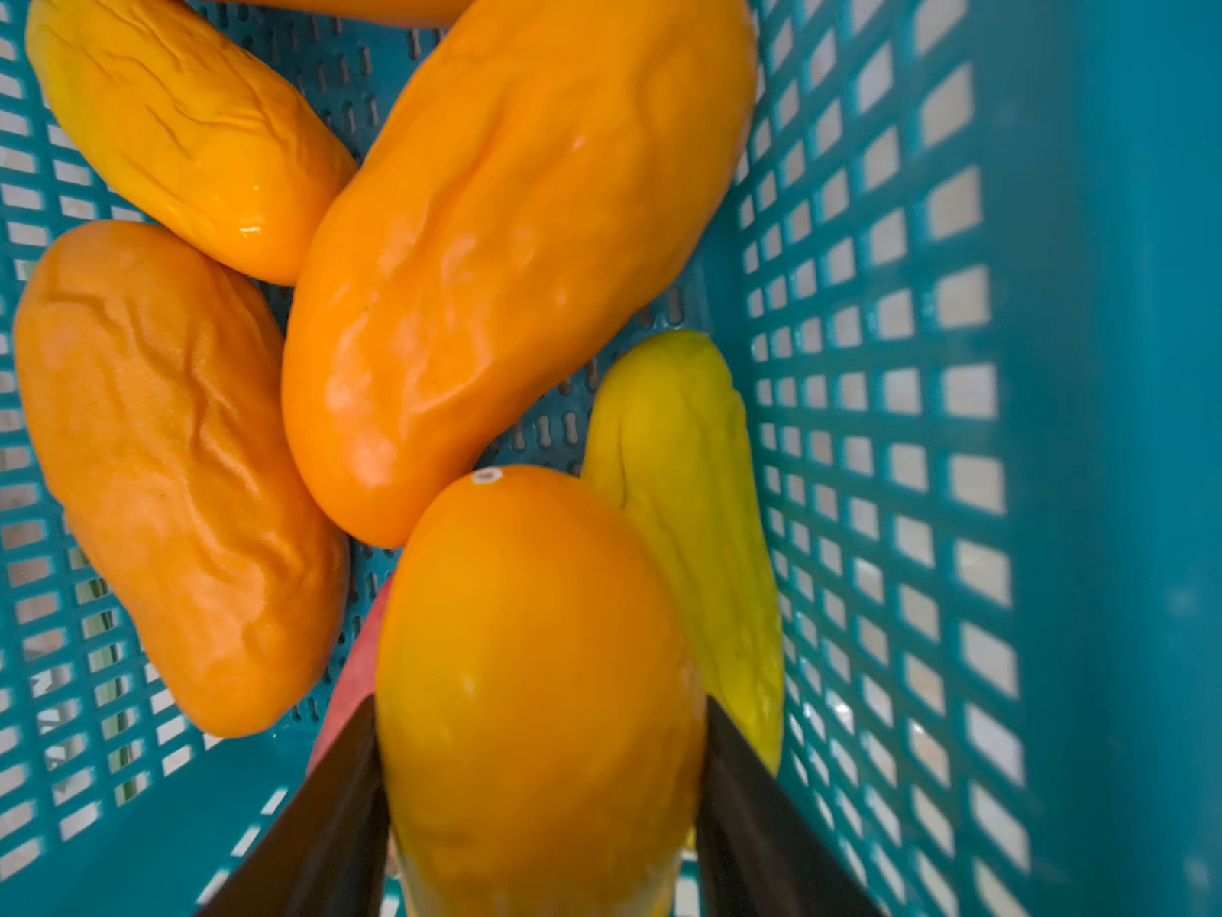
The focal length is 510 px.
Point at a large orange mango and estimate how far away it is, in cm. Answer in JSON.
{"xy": [527, 205], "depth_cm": 9.8}
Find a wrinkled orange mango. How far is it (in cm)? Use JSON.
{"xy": [185, 122], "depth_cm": 12.9}
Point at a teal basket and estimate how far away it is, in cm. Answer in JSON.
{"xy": [990, 281], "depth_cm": 5.7}
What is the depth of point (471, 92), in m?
0.098
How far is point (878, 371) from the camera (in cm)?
8.0
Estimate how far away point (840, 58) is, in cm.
8.1
